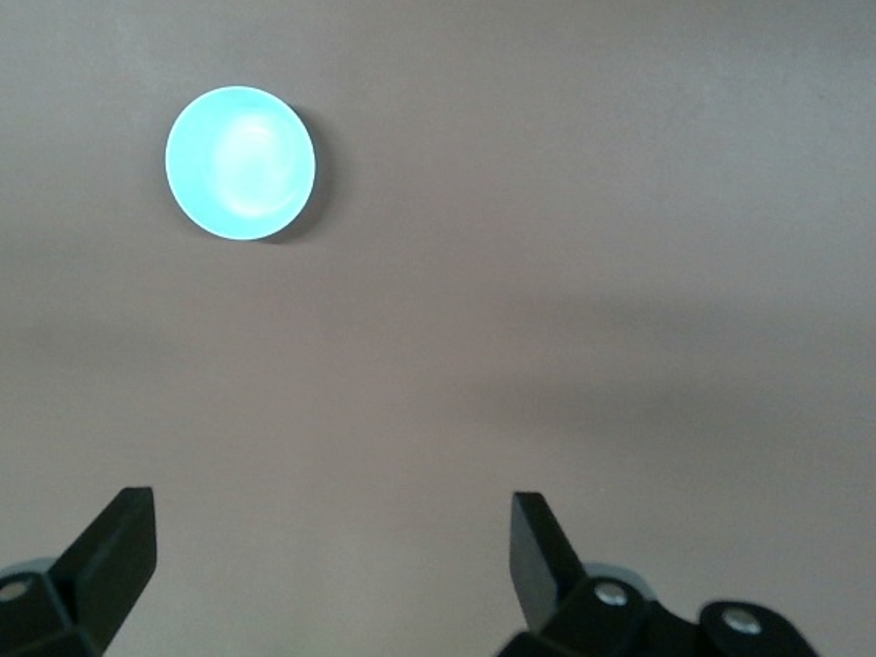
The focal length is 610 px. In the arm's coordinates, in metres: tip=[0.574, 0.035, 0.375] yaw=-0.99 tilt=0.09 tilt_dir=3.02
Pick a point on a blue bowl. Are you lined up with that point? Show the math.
Blue bowl: pixel (241, 160)
Spot straight below the gripper: (388, 272)
Offset right in the image ≈ -0.124 m
Offset up in the image ≈ 0.098 m
Image right, in the arm's axes = (cos(yaw), sin(yaw)) = (cos(-0.99), sin(-0.99)) = (0.549, -0.836)
Image up, in the arm's axes = (-sin(yaw), cos(yaw)) = (0.836, 0.549)
Move = offset right × image right + offset up × image up = -0.124 × (0.549, -0.836) + 0.098 × (0.836, 0.549) = (0.014, 0.157) m
New position = tip + move = (0.574, 0.035) + (0.014, 0.157) = (0.588, 0.192) m
Distance to move = √(0.014² + 0.157²) = 0.158 m
Lined up (within 0.02 m)? 0.158 ≥ 0.02, so no
